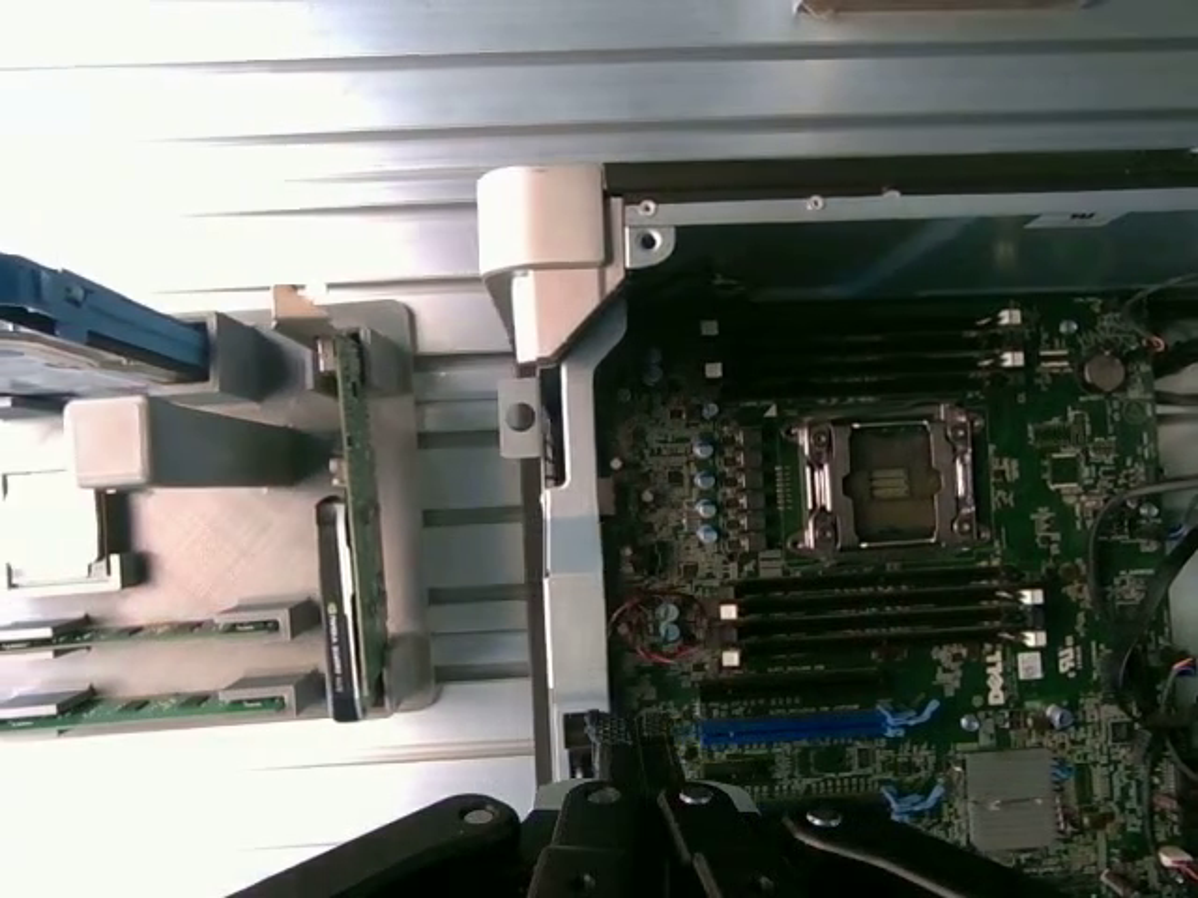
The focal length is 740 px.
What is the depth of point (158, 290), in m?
0.379
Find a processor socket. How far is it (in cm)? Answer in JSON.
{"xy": [888, 477], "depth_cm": 36.3}
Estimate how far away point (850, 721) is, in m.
0.357
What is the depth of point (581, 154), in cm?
38.7
